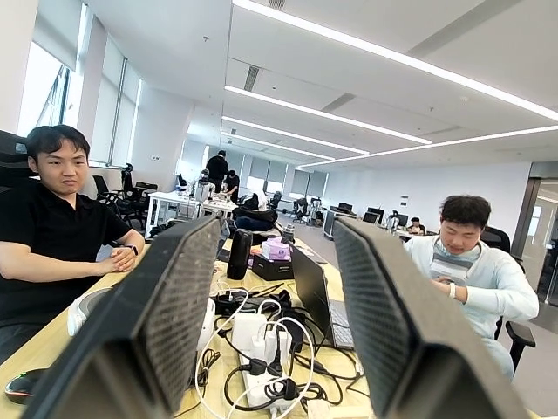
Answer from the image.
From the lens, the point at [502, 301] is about 103.8 centimetres away.
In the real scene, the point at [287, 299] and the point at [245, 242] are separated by 32.7 centimetres, point to point.
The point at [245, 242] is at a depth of 113.3 centimetres.
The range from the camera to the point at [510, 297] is 103.1 centimetres.
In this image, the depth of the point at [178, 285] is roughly 6.5 centimetres.
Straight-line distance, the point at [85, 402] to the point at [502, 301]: 138.6 centimetres.
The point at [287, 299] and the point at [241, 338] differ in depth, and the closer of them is the point at [241, 338].
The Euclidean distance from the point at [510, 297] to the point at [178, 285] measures 137.8 centimetres.
